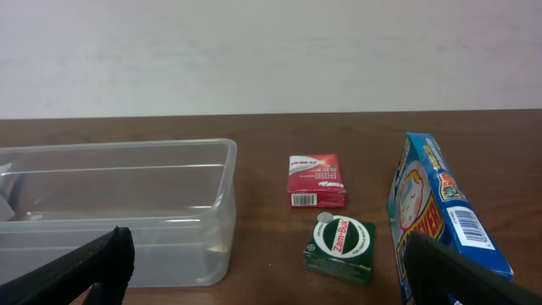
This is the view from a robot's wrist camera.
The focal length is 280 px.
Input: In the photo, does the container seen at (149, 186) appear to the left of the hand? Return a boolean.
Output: true
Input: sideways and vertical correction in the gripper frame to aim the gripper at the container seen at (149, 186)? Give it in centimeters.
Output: left: 15 cm, down: 12 cm
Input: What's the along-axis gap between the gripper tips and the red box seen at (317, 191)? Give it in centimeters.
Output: 21 cm
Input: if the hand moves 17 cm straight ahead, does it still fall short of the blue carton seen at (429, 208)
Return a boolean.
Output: false
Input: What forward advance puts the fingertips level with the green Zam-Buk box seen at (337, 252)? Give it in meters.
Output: 0.12 m
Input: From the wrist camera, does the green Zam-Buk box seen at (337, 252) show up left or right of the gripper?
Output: right
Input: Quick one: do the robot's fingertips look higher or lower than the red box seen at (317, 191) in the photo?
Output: lower
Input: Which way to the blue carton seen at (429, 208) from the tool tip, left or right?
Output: right
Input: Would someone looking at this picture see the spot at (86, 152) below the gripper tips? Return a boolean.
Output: false
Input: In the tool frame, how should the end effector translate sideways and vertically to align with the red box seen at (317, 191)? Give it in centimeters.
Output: right: 6 cm, down: 11 cm
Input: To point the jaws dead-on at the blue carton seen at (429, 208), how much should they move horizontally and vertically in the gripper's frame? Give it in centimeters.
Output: right: 13 cm, down: 6 cm
